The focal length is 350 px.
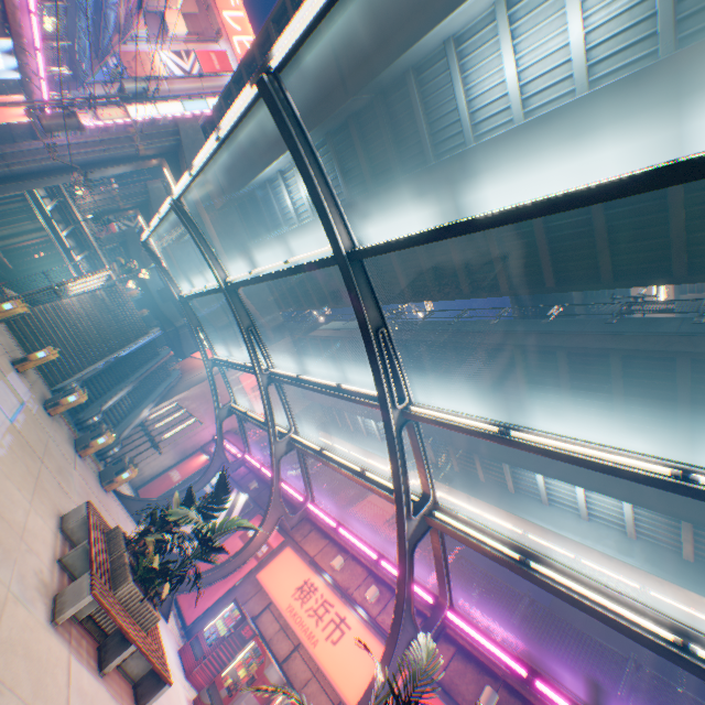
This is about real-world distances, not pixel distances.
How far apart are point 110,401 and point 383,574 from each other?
17.9m

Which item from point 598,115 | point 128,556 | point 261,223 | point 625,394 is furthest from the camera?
point 261,223

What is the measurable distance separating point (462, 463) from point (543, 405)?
7797 mm

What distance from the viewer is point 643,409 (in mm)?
12586

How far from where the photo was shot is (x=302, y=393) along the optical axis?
31281 millimetres

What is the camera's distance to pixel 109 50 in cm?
3584

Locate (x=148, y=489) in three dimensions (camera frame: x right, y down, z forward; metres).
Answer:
(-13.24, 8.89, 22.84)

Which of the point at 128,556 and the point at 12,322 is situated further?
the point at 12,322

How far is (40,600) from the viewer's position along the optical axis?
557 cm

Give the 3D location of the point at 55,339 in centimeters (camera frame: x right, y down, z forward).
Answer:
(-1596, -68, 1895)

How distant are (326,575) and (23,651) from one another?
31.9 feet

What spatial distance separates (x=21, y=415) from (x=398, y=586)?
38.0ft

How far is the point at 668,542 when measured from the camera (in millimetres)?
14203

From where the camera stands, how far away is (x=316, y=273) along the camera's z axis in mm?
23094

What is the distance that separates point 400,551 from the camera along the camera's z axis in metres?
8.37

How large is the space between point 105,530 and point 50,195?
27.2m

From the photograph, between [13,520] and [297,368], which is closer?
[13,520]

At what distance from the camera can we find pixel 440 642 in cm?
966

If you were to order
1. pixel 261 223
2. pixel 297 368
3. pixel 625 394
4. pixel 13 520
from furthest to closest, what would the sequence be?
pixel 297 368 > pixel 261 223 > pixel 625 394 > pixel 13 520

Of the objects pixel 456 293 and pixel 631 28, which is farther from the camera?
pixel 456 293

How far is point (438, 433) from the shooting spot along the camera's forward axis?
63.3 feet

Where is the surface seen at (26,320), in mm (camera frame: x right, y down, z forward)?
(-16333, -1631, 17688)

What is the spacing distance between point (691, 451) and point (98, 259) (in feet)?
114
